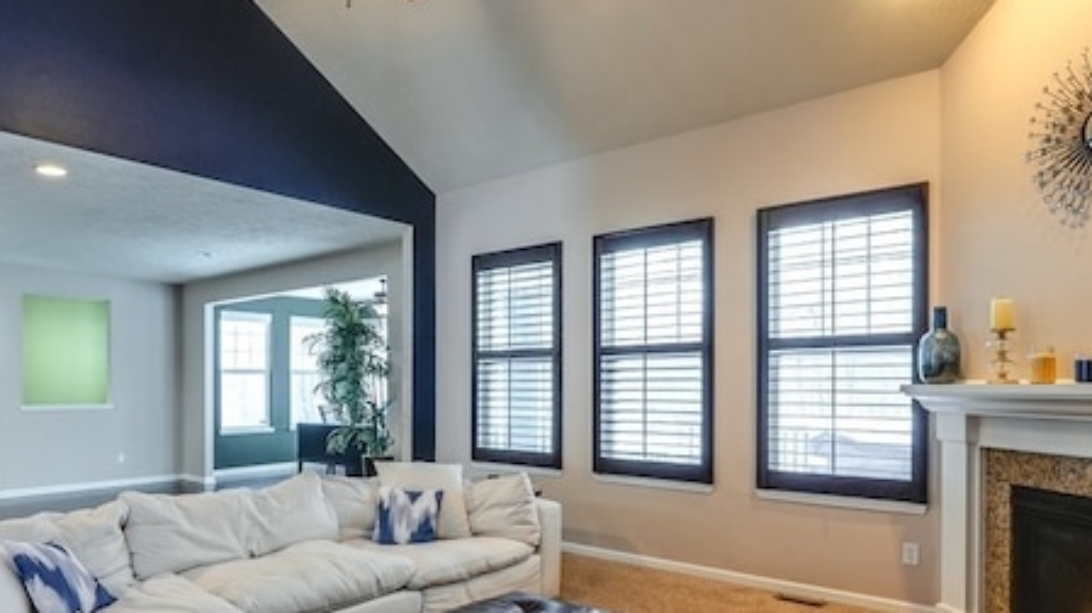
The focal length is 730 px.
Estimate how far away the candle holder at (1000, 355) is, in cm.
352.1
